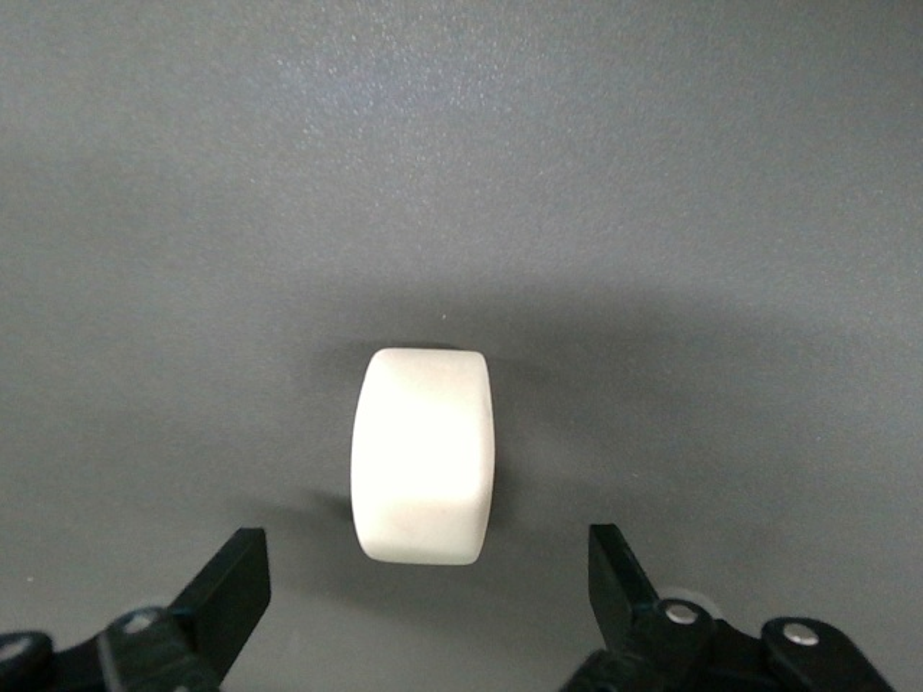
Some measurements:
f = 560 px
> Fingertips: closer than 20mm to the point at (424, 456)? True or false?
False.
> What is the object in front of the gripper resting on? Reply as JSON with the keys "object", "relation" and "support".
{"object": "white rounded object", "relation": "on", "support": "grey surface"}
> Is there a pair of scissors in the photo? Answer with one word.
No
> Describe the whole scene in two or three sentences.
A smooth white object with rounded edges sits on a plain grey surface, with soft shadows around it. Two black gripper fingers with metal fasteners reach in from the bottom left and bottom right corners. The rest of the surface is empty.
